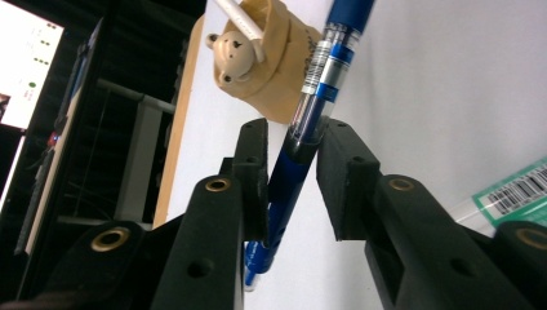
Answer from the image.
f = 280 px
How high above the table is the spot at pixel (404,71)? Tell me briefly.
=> The spot at pixel (404,71) is 0.0 in above the table.
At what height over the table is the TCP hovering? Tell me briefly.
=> To bring its tips level with the table, the hand must descend 3.6 in.
